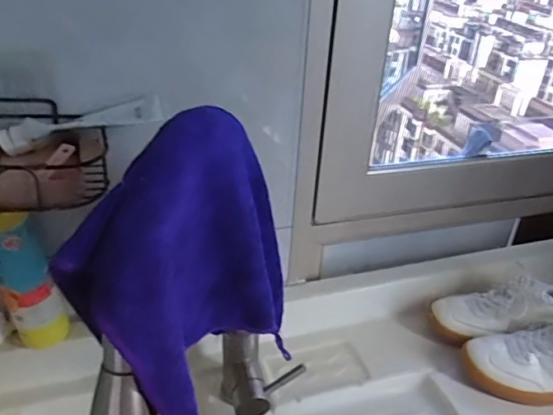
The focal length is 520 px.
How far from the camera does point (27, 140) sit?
516mm

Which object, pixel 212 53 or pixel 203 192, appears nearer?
pixel 203 192

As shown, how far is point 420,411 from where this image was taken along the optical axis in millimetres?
662

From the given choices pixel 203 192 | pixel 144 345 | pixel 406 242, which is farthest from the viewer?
pixel 406 242

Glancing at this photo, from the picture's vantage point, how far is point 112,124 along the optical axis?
52.0cm

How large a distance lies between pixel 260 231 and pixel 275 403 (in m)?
0.306

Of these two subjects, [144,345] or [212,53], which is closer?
[144,345]

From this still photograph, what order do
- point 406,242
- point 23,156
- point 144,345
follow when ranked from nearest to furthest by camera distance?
point 144,345 → point 23,156 → point 406,242

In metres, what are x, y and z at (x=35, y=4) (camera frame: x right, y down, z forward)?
(-0.232, -0.196, 0.514)

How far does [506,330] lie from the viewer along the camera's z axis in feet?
2.367

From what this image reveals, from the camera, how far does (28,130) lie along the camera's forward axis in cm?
51.5

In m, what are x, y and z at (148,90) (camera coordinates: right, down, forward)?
(-0.141, -0.130, 0.584)

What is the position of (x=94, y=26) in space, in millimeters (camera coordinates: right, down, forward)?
(-184, -183, 539)

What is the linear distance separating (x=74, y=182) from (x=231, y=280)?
0.169 metres

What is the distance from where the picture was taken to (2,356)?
642 mm

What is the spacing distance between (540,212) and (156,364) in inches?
30.51

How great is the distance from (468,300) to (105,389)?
1.880 ft

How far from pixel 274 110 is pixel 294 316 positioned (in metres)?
0.306

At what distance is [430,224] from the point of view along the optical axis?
81.4cm

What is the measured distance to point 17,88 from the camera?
0.537 meters

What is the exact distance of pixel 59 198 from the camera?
18.41 inches

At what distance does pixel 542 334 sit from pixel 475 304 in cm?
9.7

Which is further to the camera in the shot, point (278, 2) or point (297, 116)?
point (297, 116)
